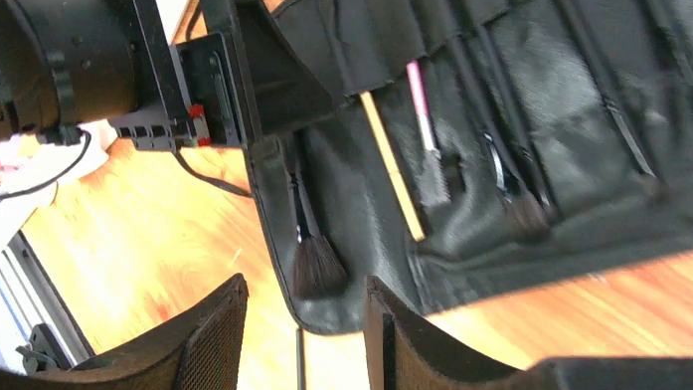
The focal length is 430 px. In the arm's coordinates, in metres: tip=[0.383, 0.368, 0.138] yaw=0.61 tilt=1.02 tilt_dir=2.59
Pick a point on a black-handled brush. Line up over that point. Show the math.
Black-handled brush: pixel (319, 275)
Going straight down, the gripper lands at: (421, 270)
Gap right in the picture ~ -0.069 m
Gap up in the picture ~ -0.006 m
Picture right, in the arm's axes = (cos(yaw), sin(yaw)) = (cos(0.61), sin(0.61)) = (0.820, 0.573)
Picture up, in the arm's axes = (-sin(yaw), cos(yaw)) = (-0.573, 0.820)
Move = gap right * picture right + gap up * picture up = -0.069 * (0.820, 0.573) + (-0.006) * (-0.573, 0.820) = (-0.053, -0.044) m
Goal = tip + move = (0.383, 0.368) + (-0.053, -0.044) = (0.330, 0.324) m
Distance to move = sqrt((-0.053)**2 + (-0.044)**2) = 0.069 m
Lined up before the move (within 0.02 m)? 0.069 >= 0.02, so no
